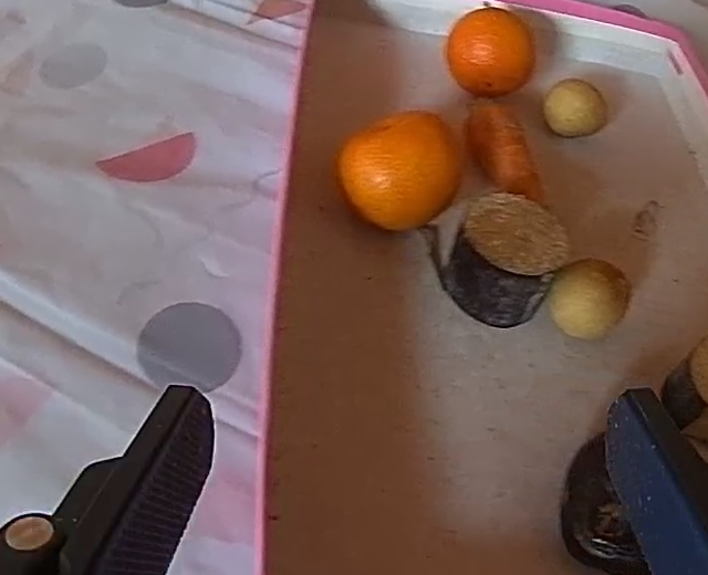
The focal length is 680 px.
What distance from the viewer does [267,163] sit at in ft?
0.810

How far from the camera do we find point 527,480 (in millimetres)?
187

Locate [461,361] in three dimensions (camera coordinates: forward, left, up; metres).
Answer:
(0.208, -0.033, -0.023)

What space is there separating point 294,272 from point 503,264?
6.6cm

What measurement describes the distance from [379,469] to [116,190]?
0.428 feet

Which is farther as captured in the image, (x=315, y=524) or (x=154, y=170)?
(x=154, y=170)

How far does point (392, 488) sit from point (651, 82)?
253 mm

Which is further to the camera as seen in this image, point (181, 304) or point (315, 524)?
point (181, 304)

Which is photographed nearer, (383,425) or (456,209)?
(383,425)

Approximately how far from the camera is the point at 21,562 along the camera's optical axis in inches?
2.79

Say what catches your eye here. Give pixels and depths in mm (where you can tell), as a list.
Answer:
- pink-rimmed tray (281,328)
- carrot (505,142): 242 mm
- dark round fruit (596,511): 163 mm

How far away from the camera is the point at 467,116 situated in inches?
9.97

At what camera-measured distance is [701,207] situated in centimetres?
26.8

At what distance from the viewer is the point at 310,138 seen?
251mm

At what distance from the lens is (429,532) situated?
17.5 cm

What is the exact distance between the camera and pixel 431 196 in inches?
8.34

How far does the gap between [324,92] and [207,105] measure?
0.157 ft

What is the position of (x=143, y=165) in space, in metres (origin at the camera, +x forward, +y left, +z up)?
(0.237, 0.077, 0.043)
